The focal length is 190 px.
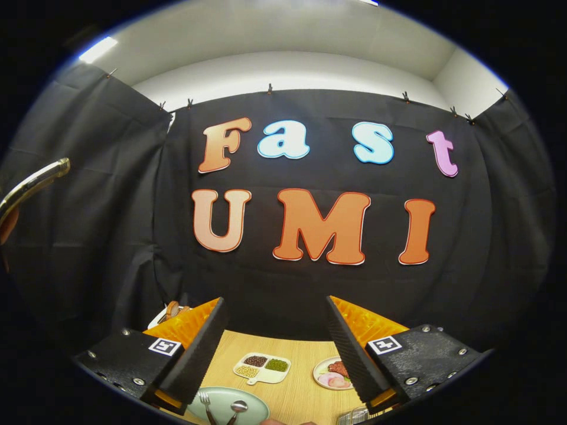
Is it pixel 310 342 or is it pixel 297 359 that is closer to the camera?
pixel 297 359

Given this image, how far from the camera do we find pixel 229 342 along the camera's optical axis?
56.7 centimetres

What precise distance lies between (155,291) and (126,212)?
0.509 meters

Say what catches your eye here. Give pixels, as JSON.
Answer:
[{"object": "pale green round plate", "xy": [254, 407]}]

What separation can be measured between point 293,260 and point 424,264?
22.33 inches

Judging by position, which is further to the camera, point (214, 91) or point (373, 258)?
point (214, 91)

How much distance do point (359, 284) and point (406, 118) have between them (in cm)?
92.2

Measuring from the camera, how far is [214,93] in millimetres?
979

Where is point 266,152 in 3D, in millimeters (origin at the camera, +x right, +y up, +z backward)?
(-76, 306, -821)

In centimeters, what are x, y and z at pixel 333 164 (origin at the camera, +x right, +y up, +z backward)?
(20.6, 22.6, -74.9)

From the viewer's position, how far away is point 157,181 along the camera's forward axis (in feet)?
2.935

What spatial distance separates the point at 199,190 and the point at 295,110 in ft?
2.129

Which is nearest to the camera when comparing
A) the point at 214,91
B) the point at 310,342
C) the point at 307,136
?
the point at 310,342

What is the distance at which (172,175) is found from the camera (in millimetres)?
910

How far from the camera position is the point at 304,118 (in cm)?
81.4

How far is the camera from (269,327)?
2.385 ft

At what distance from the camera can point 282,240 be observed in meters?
0.754

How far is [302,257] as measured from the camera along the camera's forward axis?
0.733 m
